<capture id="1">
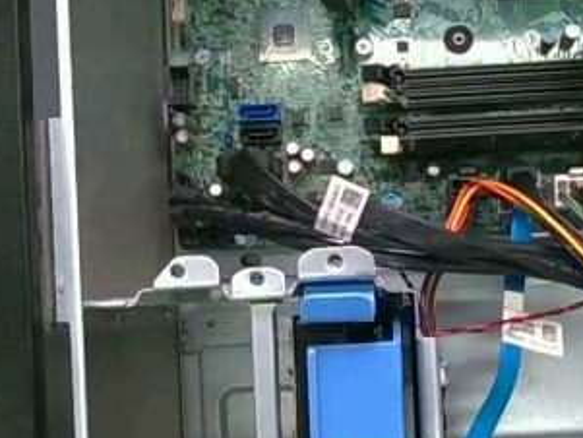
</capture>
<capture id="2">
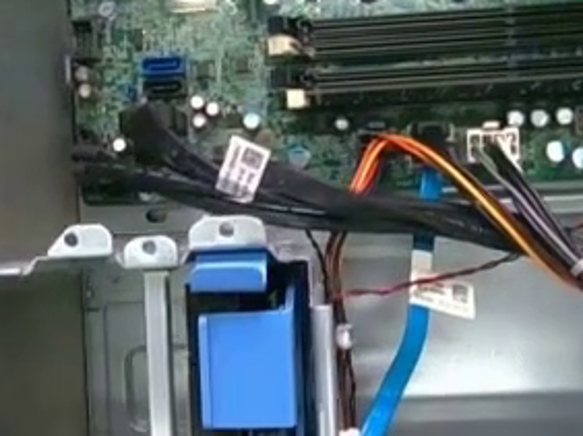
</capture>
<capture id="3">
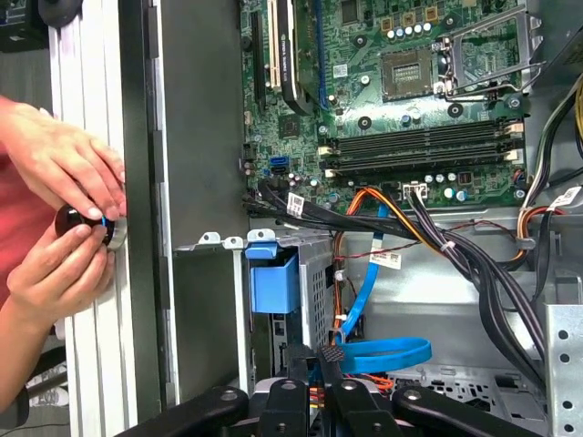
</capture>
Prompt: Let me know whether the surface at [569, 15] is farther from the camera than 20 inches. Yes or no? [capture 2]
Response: No.

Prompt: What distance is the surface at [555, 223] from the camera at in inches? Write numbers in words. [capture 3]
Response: Nine inches.

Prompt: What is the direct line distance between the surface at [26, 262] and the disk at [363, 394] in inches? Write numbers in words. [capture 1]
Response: Three inches.

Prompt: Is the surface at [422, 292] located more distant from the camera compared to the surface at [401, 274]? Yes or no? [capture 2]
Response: No.

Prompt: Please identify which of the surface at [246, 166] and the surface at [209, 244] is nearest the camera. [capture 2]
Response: The surface at [209, 244].

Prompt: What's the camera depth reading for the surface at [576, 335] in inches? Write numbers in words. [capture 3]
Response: Six inches.

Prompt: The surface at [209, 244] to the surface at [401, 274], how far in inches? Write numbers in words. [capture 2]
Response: Seven inches.

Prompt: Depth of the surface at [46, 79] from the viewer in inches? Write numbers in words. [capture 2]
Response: Eleven inches.

